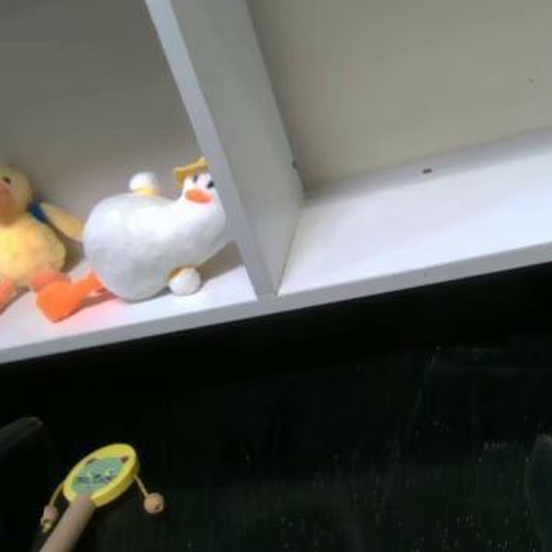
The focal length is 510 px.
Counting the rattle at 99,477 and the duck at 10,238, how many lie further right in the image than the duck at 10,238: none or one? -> One
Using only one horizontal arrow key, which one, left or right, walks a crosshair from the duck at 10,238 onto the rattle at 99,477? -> Right
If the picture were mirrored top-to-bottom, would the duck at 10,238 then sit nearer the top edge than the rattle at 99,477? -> No
